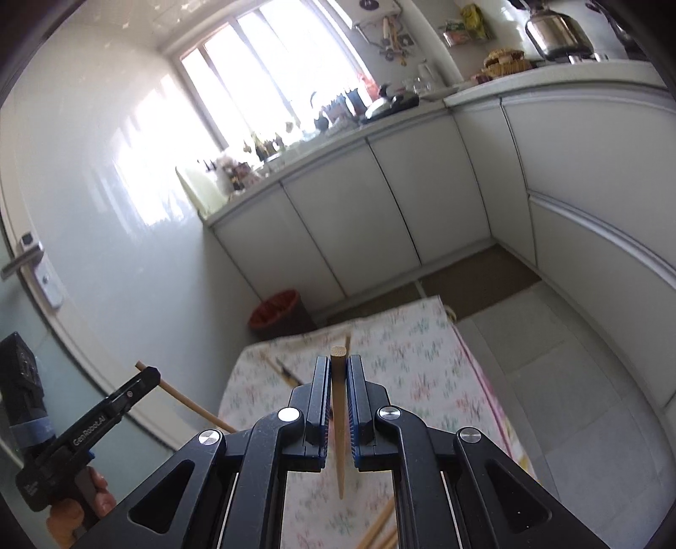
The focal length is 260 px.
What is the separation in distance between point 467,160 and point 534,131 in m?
0.51

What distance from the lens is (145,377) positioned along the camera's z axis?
0.17 m

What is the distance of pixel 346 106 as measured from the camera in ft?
3.99

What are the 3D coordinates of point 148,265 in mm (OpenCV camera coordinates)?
(-610, -100, 666)

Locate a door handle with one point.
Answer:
(23, 256)

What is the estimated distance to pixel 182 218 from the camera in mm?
902

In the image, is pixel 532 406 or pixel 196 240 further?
pixel 196 240

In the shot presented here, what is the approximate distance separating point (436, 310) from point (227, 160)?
1.50 meters

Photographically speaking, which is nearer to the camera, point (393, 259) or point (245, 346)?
point (245, 346)

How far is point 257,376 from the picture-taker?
67.5 centimetres

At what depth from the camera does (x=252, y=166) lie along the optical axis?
1423mm

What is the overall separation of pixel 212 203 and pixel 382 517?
1333mm

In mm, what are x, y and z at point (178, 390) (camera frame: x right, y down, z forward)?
(-464, 269, 614)

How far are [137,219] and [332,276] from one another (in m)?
0.87

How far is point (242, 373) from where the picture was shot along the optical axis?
0.69m

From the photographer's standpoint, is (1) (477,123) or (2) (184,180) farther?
(2) (184,180)

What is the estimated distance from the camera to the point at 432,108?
2.630ft

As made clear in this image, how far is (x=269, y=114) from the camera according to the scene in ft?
4.32
